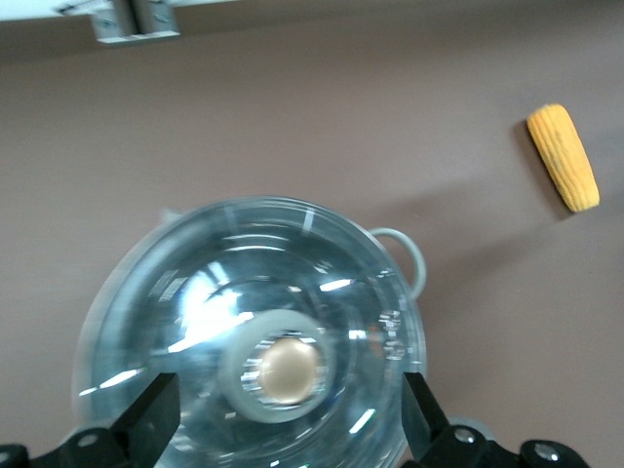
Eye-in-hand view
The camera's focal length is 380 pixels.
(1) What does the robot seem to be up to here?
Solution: Probably handling the pot's lid
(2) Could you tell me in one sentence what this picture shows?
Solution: A pot with a clear glass lid sits on a plain brownish surface between two black gripper fingers, with a yellow corn cob lying off to the right.
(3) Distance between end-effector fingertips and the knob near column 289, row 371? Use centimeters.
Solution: Approximately 4.4 centimeters
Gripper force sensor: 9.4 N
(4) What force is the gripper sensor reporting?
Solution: 9.4 N
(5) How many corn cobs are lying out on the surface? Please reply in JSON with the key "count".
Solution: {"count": 1}
